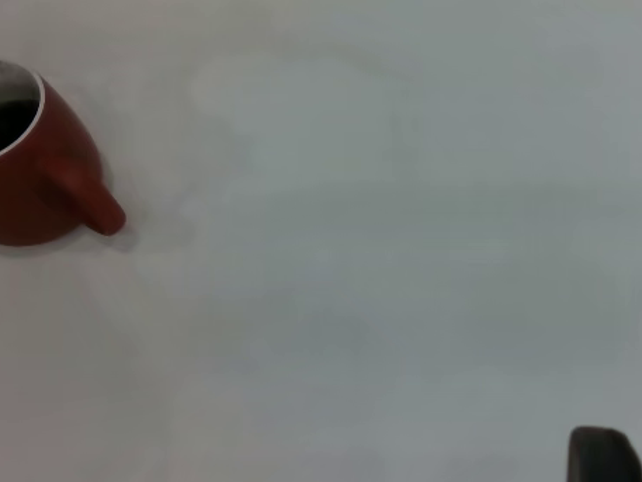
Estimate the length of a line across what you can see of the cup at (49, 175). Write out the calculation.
Physical size ≈ 9.7 cm
Edges: (49, 85), (49, 240)
Apparent size = 240 − 85 = 155 px
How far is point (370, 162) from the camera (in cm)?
57.1
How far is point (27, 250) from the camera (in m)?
0.539
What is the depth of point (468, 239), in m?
0.543
